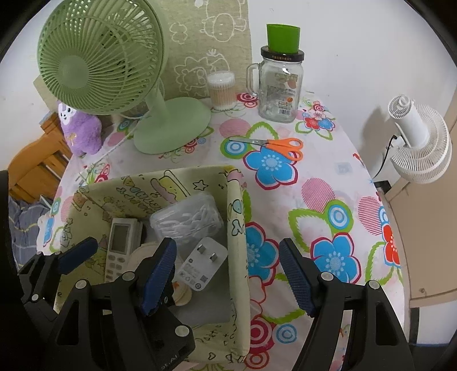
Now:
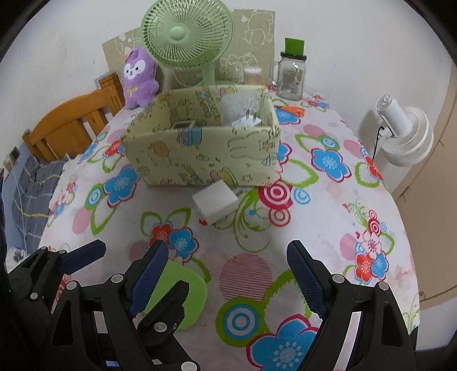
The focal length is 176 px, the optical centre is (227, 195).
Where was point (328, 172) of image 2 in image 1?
hidden
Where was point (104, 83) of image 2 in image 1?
[46, 129]
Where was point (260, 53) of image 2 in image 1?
[230, 48]
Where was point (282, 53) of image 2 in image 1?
[263, 51]
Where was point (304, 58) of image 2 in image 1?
[300, 56]
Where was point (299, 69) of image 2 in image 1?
[291, 73]
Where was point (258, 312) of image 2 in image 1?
out of view
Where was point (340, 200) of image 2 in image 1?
hidden
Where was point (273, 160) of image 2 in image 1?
hidden
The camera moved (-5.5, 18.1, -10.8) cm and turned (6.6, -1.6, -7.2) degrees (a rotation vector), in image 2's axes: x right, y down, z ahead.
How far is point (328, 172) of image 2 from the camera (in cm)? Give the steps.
Match in image 1: hidden, so can't triangulate
Estimated depth ~ 25.9 cm
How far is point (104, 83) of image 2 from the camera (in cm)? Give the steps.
Match in image 1: (46, 129)
Lens distortion: too large to triangulate
Estimated depth ~ 43.2 cm
